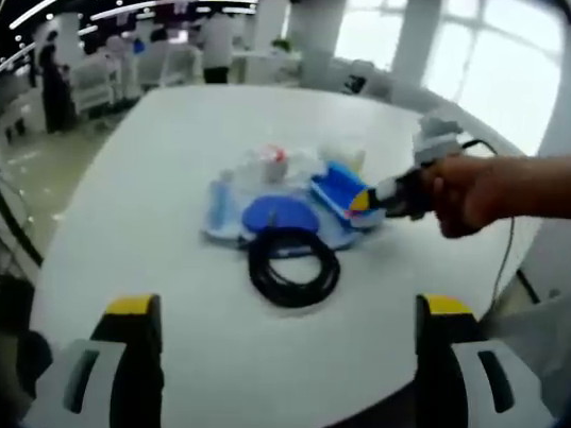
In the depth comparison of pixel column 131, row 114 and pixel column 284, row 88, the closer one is pixel column 131, row 114.
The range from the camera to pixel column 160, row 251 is 25.4 cm.
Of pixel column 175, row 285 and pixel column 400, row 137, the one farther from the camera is pixel column 400, row 137.
